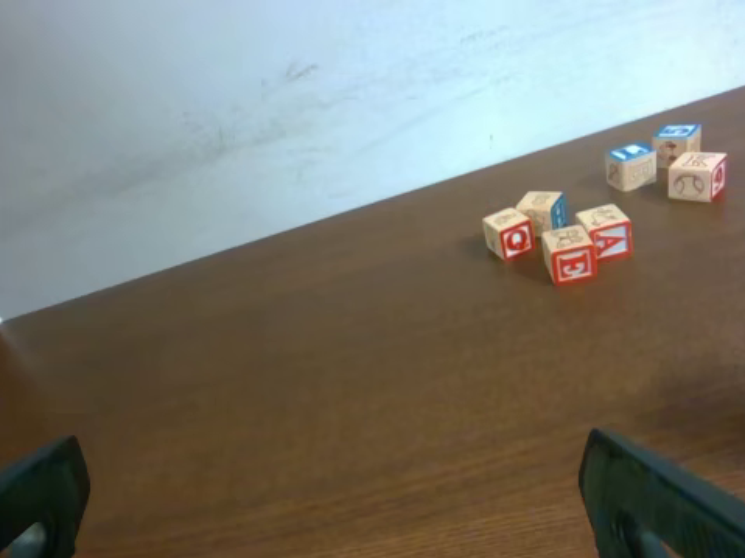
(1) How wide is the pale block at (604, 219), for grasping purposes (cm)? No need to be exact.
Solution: Just about 3 centimeters.
